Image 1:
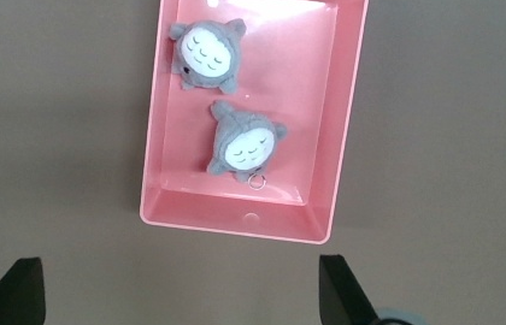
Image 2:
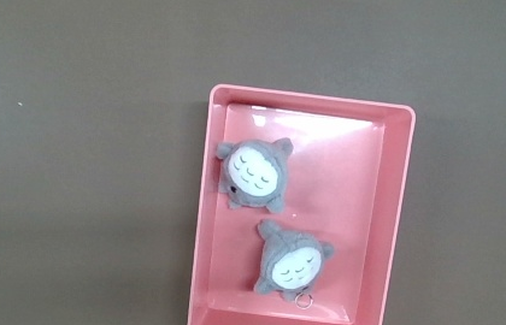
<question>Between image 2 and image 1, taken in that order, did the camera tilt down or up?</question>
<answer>down</answer>
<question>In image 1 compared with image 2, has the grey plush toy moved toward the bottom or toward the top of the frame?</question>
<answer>toward the top</answer>
